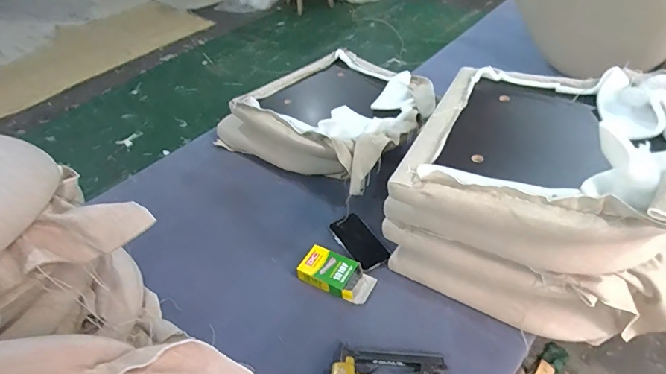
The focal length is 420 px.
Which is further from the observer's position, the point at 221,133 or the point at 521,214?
the point at 221,133

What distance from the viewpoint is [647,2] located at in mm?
1178

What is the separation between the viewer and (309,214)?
104.3 centimetres

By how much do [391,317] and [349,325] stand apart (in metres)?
0.086

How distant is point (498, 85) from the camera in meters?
0.913

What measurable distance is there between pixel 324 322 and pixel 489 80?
0.623 metres

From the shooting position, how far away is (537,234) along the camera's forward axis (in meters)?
0.633

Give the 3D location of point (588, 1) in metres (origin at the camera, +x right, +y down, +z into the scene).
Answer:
(0.786, -0.571, 1.294)

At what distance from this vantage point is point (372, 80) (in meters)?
1.228

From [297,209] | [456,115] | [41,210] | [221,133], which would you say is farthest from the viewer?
[221,133]

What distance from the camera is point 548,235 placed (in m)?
0.624

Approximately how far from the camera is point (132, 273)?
84.5 cm

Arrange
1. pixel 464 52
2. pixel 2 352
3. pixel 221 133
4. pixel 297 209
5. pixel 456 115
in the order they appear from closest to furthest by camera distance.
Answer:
1. pixel 2 352
2. pixel 456 115
3. pixel 297 209
4. pixel 221 133
5. pixel 464 52

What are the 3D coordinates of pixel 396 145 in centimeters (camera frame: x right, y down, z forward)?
(14.7, -9.5, 96.8)

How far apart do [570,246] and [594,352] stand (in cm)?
114.1

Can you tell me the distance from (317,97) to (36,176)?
2.390ft

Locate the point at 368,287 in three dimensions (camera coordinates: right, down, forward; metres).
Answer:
(0.073, 0.208, 0.866)

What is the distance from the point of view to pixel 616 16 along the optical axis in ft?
4.150

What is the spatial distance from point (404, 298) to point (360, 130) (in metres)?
0.398

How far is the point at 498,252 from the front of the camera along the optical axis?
72.0 centimetres

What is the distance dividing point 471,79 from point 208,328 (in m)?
0.759

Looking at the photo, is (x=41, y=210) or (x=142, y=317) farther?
(x=142, y=317)

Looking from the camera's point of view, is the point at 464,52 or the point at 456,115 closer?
the point at 456,115
